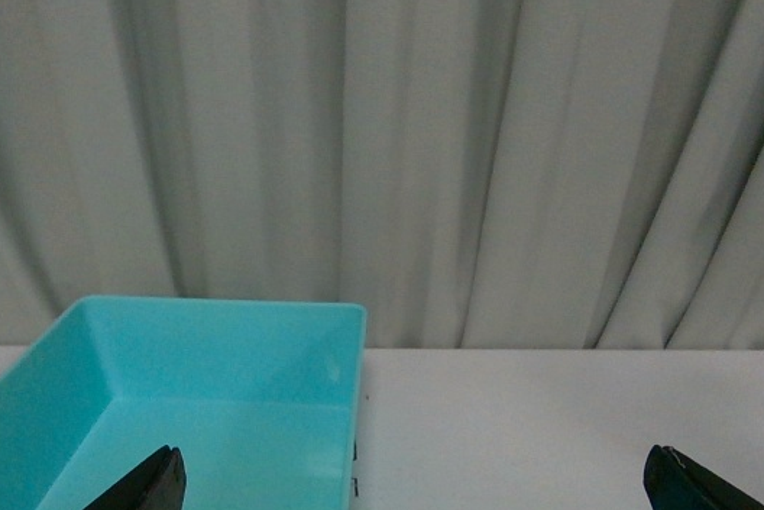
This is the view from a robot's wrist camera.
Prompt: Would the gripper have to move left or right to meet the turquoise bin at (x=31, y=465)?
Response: left

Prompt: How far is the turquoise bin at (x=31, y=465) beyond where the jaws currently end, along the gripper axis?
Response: 23.1 centimeters

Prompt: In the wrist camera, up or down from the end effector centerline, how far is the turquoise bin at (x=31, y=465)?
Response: down: 22.1 centimeters

